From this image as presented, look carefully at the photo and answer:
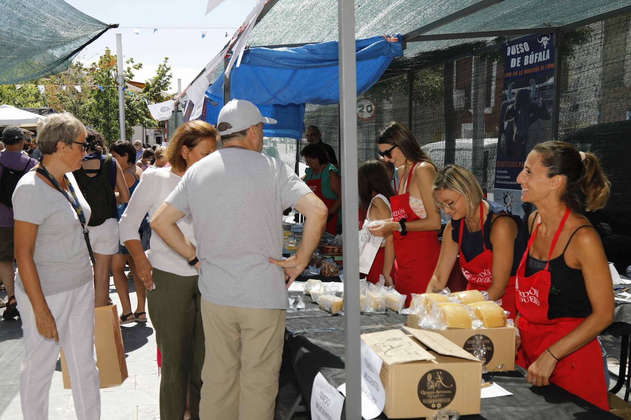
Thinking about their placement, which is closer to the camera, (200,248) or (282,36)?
(200,248)

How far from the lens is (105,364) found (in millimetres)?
2922

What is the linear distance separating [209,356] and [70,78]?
27.2 m

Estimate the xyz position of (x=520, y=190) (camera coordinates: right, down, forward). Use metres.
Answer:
(2.25, -0.21, 5.62)

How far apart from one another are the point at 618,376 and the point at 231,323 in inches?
117

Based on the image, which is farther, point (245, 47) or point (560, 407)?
point (245, 47)

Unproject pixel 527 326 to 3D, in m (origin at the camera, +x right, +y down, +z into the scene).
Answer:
(0.89, 0.49, 2.14)

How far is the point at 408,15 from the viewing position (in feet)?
15.9

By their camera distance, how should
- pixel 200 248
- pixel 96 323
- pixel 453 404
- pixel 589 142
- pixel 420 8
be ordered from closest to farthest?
pixel 453 404, pixel 200 248, pixel 96 323, pixel 420 8, pixel 589 142

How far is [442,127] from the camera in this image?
7.50 meters

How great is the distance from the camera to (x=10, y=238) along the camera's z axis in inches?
209

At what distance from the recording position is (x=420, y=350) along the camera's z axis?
1.64 m

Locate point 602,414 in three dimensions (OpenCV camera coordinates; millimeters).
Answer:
(882, 631, 1576)

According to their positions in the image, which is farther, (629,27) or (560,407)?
(629,27)

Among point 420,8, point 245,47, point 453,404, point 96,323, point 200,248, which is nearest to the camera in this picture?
point 453,404

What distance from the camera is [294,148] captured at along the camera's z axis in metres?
9.96

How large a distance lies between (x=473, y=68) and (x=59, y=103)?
1022 inches

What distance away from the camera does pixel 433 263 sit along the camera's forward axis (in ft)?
11.4

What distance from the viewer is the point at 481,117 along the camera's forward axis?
6652mm

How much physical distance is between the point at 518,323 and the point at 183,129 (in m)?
1.94

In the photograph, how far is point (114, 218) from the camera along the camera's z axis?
15.4ft

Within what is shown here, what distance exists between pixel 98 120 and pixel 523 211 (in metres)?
22.9

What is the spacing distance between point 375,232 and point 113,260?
3.42 m
